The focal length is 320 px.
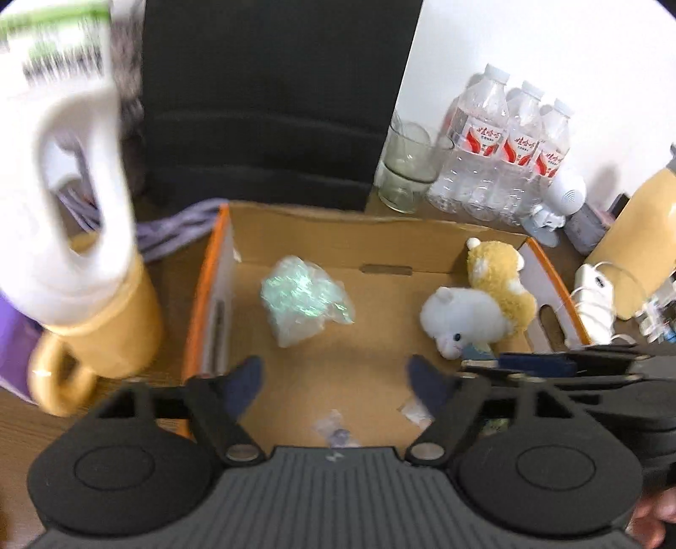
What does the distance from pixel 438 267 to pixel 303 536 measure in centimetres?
32.8

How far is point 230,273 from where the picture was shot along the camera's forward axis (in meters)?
0.268

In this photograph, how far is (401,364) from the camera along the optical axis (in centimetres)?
26.2

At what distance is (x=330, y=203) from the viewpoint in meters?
0.344

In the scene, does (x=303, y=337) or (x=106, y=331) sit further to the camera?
(x=303, y=337)

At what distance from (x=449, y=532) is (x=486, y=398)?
52mm

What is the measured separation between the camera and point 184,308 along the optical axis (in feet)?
0.848

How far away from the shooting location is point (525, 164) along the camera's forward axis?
0.367 meters

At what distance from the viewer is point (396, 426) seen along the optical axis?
224 millimetres

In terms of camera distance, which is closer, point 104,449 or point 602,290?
point 104,449

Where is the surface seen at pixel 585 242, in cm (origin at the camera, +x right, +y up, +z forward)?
(46.7, 7.7, 45.4)

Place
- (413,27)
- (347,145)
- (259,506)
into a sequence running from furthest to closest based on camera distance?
(347,145) → (413,27) → (259,506)

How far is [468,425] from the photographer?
0.224 ft

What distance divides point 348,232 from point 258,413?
0.176 meters

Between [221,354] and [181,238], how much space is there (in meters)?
0.142

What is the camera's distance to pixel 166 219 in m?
0.321

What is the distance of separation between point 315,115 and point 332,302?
0.175 meters

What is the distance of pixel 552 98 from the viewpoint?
0.326 m

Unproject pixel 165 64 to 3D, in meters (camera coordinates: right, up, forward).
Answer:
(-0.160, 0.204, 0.210)

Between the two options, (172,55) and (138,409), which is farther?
(172,55)

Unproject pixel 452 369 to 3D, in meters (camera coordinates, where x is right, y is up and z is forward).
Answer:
(0.104, -0.078, 0.264)

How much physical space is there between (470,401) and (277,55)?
0.288 meters

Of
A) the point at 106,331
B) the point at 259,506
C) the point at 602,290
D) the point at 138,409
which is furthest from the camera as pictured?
the point at 602,290
